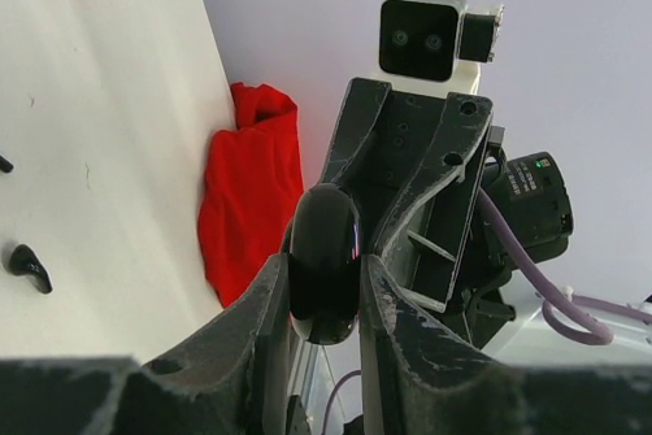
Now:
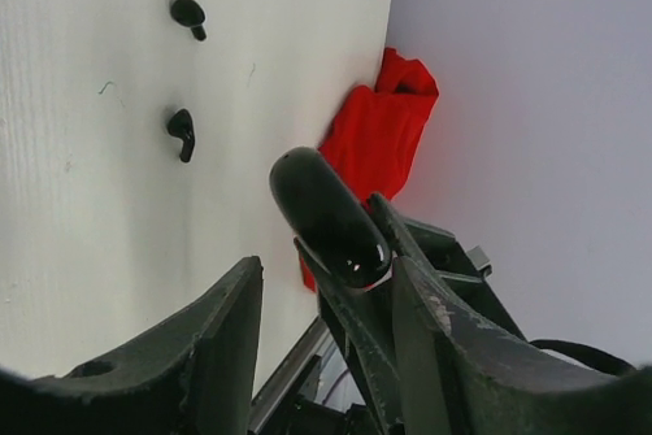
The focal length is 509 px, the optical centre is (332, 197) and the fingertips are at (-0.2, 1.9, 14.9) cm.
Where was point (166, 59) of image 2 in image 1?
out of view
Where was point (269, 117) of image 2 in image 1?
[129, 205]
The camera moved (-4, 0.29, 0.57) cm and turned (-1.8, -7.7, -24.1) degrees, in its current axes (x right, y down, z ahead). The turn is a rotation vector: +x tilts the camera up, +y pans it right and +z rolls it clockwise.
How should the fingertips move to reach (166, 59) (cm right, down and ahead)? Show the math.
Same point in image 1: out of view, so can't triangulate
Depth ≈ 25.7 cm
Right of the camera = (x − centre x) × depth ÷ focal length = (166 − 332) × 25.7 ÷ 509 = -8.4 cm
Down from the camera = (y − centre y) × depth ÷ focal length = (59 − 197) × 25.7 ÷ 509 = -7.0 cm
From the fingertips = (right, down, depth) − fingertips = (-8.4, -7.0, 25.7) − (-0.2, 1.9, 14.9) = (-8.2, -8.9, 10.8) cm
Between the fingers? no
